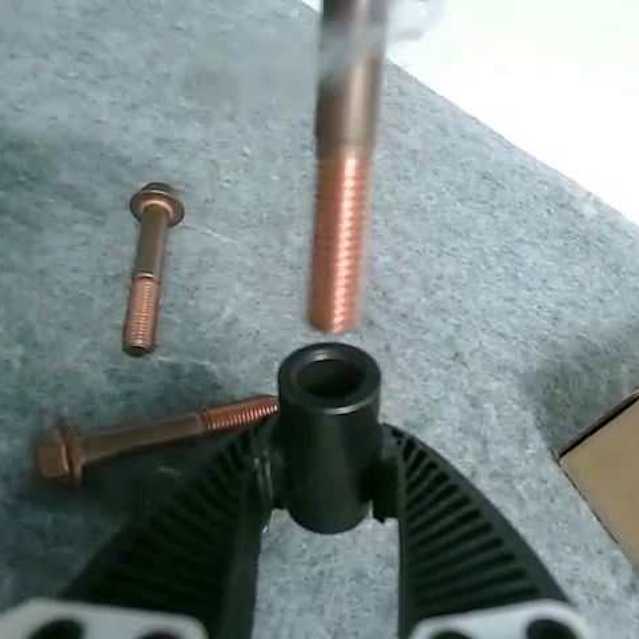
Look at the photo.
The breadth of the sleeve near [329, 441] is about 0.021 m.
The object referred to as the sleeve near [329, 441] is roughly 0.039 m long.
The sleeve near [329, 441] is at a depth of 0.105 m.
